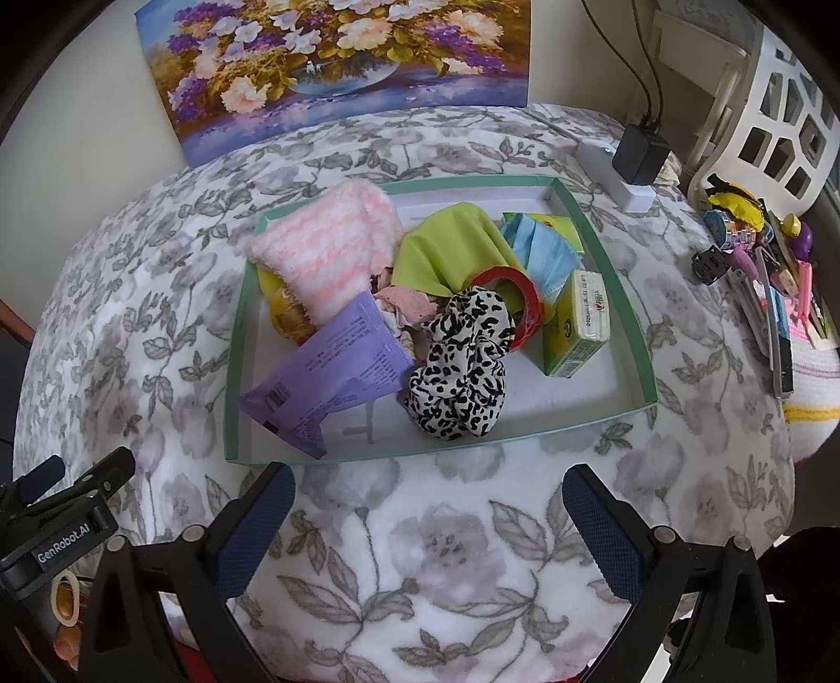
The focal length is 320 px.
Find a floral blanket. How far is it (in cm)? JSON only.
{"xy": [447, 551], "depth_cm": 17.8}
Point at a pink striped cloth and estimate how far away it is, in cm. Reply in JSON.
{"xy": [326, 246], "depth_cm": 18.0}
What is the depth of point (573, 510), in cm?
9.4
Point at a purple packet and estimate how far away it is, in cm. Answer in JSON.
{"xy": [336, 368], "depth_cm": 16.9}
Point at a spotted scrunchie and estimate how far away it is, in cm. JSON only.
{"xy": [462, 368], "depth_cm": 16.7}
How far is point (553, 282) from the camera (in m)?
0.216
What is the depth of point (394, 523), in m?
0.186
